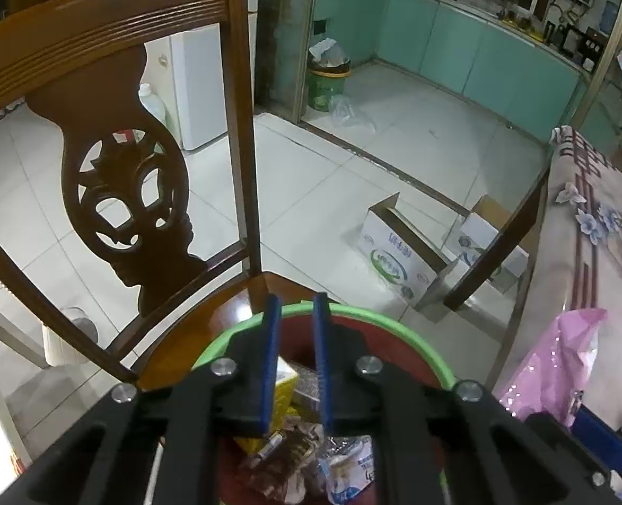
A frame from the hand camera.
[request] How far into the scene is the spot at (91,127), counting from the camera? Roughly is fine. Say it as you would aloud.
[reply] Twenty-six centimetres.
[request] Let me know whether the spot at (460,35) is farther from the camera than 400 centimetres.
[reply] No.
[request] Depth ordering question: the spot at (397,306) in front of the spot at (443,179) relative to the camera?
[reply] Yes.
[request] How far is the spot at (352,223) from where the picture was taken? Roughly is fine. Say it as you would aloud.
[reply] One hundred thirty centimetres.
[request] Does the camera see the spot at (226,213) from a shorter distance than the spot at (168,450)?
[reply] No.
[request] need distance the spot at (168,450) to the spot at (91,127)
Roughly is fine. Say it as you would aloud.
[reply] Thirty-three centimetres.
